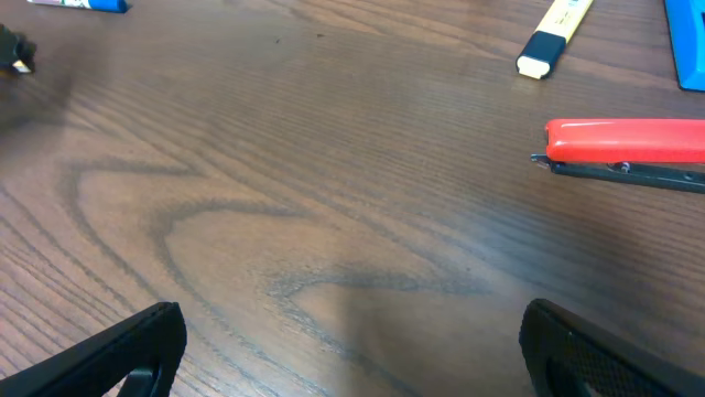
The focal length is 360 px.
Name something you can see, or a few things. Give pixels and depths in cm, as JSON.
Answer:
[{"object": "red stapler", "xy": [627, 149], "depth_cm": 18.5}, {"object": "yellow highlighter", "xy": [556, 30], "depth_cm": 26.1}]

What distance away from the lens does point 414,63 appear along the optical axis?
0.280 metres

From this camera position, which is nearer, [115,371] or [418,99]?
[115,371]

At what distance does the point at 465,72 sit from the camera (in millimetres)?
269

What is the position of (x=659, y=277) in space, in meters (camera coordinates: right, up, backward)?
(0.157, -0.041, -0.179)

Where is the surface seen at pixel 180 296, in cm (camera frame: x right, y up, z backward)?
(-9.6, -5.6, -20.2)

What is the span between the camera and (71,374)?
60 millimetres

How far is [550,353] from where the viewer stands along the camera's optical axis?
0.268 feet

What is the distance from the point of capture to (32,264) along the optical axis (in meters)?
0.225

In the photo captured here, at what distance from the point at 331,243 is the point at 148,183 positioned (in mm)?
140

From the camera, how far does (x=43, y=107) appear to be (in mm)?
304

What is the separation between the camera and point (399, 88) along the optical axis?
268 millimetres

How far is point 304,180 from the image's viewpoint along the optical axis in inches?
9.22

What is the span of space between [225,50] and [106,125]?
11.6 cm

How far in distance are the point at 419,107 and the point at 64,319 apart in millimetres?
258

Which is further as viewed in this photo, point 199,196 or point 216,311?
point 199,196

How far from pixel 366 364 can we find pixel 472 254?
81 mm

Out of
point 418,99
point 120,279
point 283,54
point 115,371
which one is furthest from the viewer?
point 283,54
